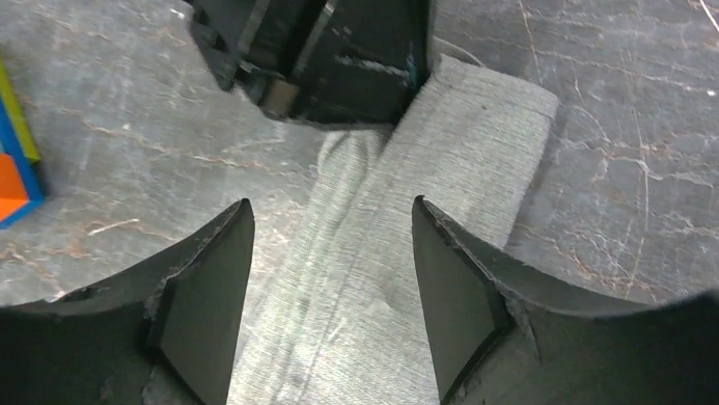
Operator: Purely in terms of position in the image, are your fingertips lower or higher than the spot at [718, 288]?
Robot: Higher
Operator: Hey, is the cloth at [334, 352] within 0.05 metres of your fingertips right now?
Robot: No
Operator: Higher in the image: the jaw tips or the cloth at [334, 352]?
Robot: The jaw tips
